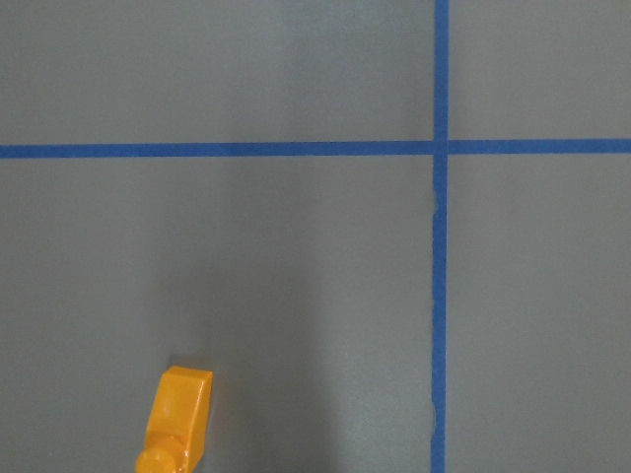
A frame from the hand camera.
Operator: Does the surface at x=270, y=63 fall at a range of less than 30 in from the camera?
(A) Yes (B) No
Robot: A
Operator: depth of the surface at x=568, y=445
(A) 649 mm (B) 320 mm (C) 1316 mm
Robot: B
